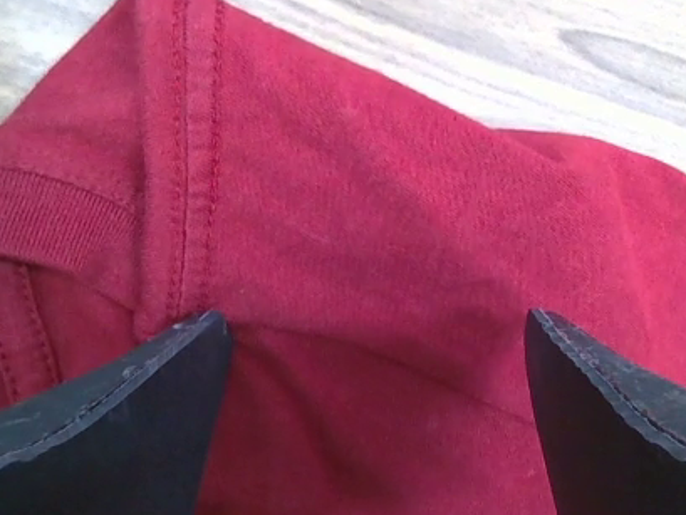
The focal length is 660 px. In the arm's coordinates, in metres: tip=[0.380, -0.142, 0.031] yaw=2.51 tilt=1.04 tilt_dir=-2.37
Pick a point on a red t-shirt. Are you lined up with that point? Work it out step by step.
Red t-shirt: at (200, 160)
Going straight down, the gripper lands at: (365, 324)
Gap right in the picture ≈ -0.039 m
Gap up in the picture ≈ 0.037 m
Picture right, in the arm's axes = (cos(yaw), sin(yaw)) = (cos(2.51), sin(2.51)) = (-0.807, 0.590)
Picture up, in the arm's axes = (-sin(yaw), cos(yaw)) = (-0.590, -0.807)
Move = gap right × picture right + gap up × picture up = -0.039 × (-0.807, 0.590) + 0.037 × (-0.590, -0.807) = (0.010, -0.053) m
Goal = tip + move = (0.380, -0.142) + (0.010, -0.053) = (0.390, -0.195) m
Distance to move = √(0.010² + (-0.053)²) = 0.054 m
Lined up (within 0.02 m)? 0.054 ≥ 0.02, so no
